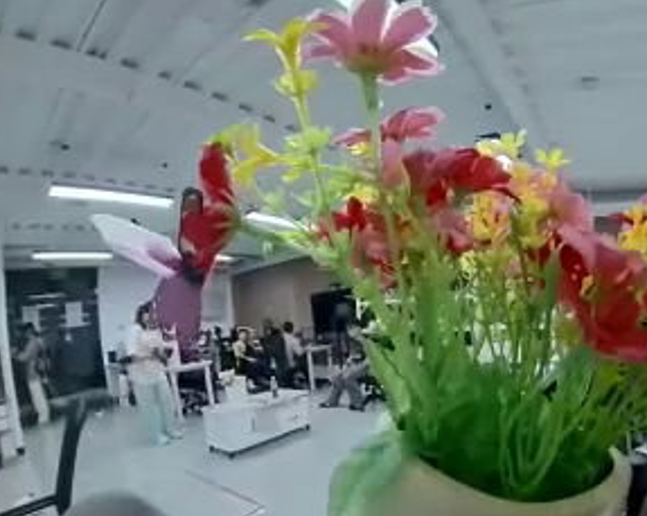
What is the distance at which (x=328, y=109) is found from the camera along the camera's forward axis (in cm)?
336.1

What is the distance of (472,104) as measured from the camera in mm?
2857

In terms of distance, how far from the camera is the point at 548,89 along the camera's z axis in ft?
7.778

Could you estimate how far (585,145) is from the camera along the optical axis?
2.811m

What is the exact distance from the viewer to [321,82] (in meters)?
3.001

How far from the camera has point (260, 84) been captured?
10.392 ft

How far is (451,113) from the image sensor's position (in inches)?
120.84

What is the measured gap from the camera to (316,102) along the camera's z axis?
10.728 ft

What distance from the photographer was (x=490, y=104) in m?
2.784
